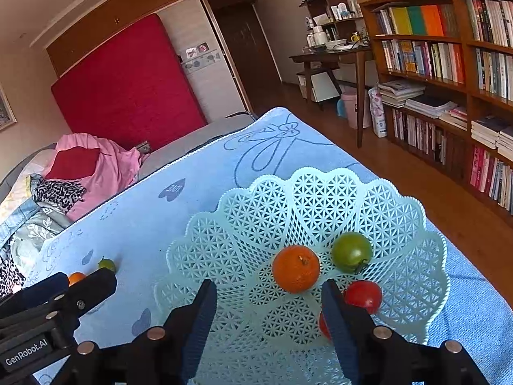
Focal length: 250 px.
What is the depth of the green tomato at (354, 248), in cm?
20.3
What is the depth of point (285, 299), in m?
0.204
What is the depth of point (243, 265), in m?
0.239
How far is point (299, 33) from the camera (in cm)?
280.6
